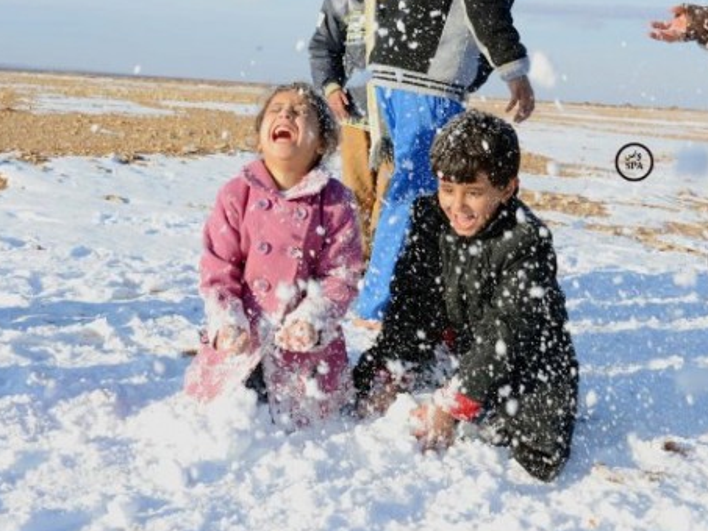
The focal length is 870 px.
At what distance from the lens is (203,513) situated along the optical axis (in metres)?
2.20

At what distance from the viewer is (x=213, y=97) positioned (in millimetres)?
40202

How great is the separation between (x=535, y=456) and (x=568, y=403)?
0.73 ft

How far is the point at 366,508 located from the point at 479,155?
1.17 m

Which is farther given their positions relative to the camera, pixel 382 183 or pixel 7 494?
pixel 382 183

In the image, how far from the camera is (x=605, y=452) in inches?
114

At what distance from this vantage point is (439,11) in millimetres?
3709

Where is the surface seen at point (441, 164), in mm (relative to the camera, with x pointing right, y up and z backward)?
(285, 329, -2864)

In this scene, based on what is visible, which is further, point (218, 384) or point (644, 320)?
point (644, 320)

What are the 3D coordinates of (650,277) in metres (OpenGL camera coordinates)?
(1.95, -0.08, -5.87)

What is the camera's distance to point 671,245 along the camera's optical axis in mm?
7576

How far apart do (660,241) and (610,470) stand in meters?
5.47

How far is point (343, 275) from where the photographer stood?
3.01m

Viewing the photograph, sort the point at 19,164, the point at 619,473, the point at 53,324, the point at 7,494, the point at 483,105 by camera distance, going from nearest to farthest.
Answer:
the point at 7,494, the point at 619,473, the point at 53,324, the point at 19,164, the point at 483,105

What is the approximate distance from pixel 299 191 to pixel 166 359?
3.11ft

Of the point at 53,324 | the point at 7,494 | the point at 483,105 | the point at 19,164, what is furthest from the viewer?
the point at 483,105

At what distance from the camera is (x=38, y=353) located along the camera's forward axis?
3.39 m

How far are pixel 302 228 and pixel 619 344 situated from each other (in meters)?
1.93

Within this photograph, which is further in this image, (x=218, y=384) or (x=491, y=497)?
(x=218, y=384)

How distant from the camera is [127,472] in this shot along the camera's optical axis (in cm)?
241

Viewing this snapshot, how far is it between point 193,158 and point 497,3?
865 cm

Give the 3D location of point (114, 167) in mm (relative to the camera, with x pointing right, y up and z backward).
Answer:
(-2679, 1095, -9655)

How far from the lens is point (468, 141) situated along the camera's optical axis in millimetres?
2827
